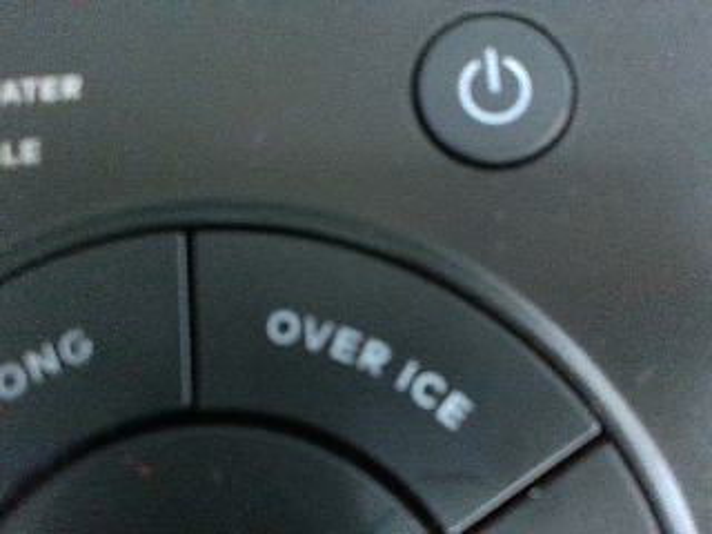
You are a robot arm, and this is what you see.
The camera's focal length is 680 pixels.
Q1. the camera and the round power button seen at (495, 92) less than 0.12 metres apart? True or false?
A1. True.

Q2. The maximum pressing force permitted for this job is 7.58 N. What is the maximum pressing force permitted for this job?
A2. The maximum permitted pressing force is 7.58 N.

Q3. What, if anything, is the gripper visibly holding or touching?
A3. Nothing visible; no gripper is in view

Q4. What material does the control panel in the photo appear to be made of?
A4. The control panel appears to be made of dark plastic.

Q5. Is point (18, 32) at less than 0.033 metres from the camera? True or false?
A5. False.

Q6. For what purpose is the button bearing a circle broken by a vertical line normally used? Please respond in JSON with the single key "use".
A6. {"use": "turning the appliance on or off"}

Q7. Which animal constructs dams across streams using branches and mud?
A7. The beaver

